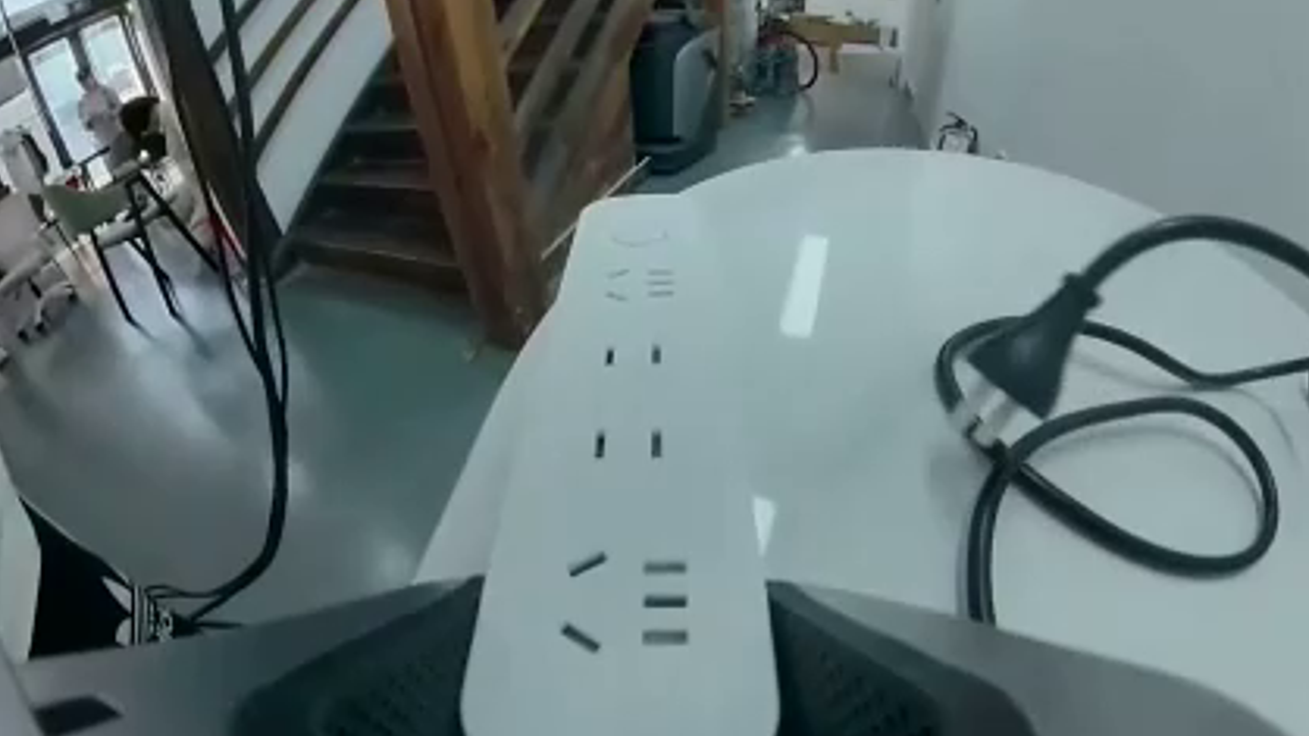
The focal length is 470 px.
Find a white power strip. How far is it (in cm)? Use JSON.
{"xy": [634, 477], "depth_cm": 10.3}
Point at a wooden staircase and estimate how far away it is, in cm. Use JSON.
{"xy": [461, 7], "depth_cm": 76.2}
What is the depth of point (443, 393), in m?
1.254
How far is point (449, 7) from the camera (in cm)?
73.8
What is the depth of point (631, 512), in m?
0.098
